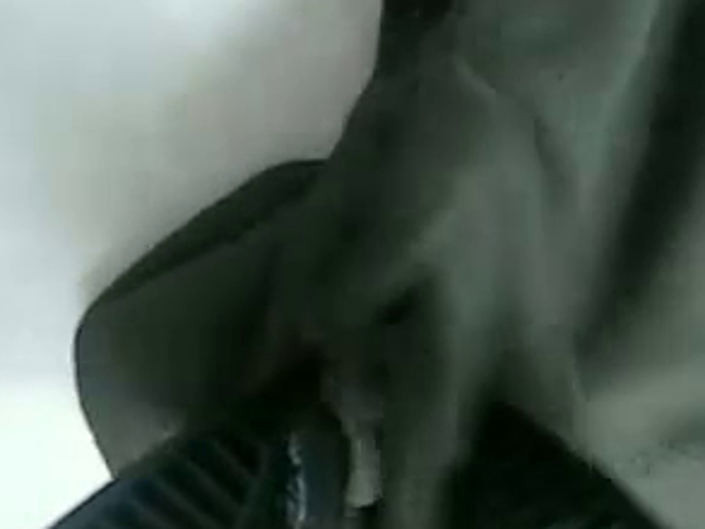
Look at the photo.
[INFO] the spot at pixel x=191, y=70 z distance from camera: 111 mm
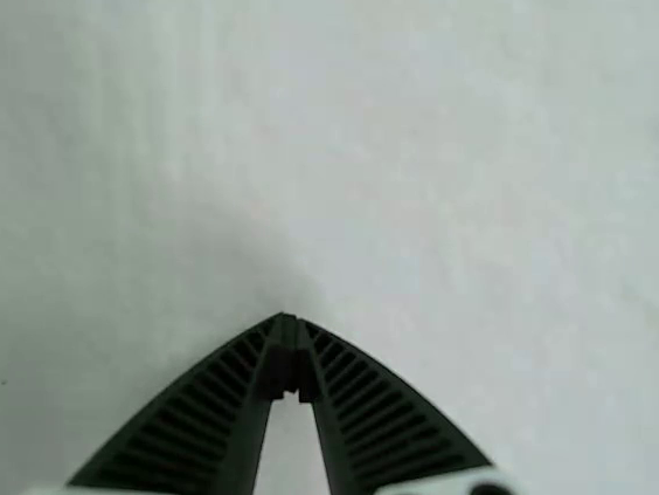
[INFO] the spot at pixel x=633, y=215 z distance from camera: 116 mm
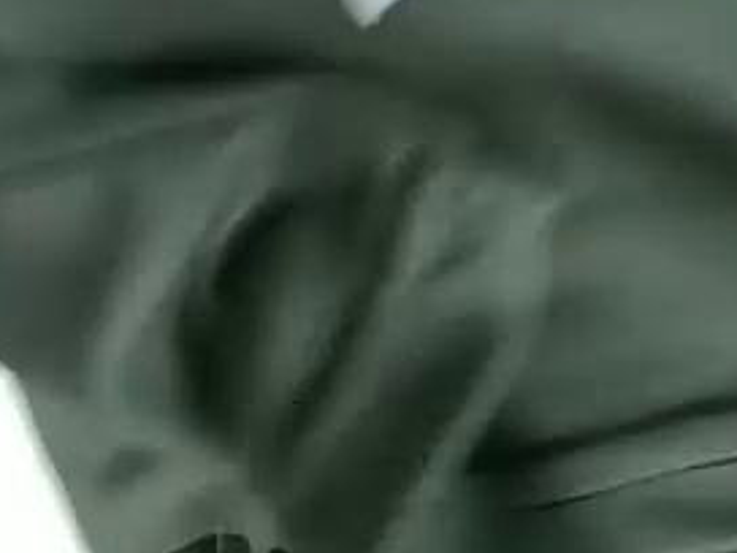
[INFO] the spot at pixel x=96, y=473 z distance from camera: 181 mm
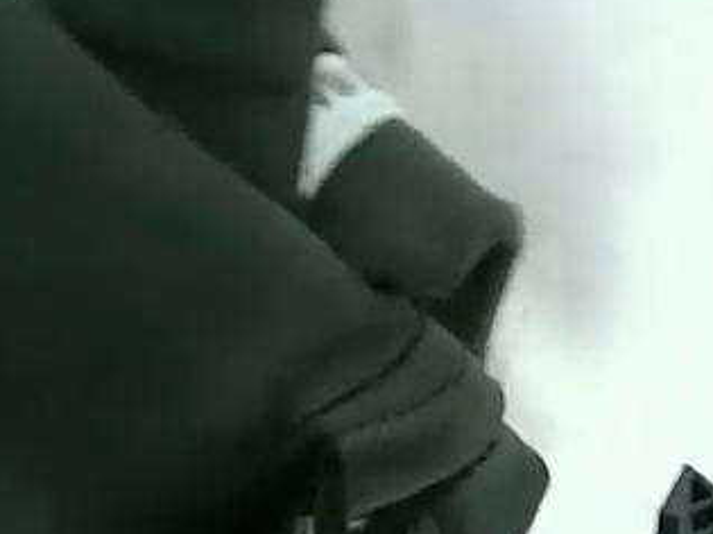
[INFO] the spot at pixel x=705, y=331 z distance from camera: 133 mm
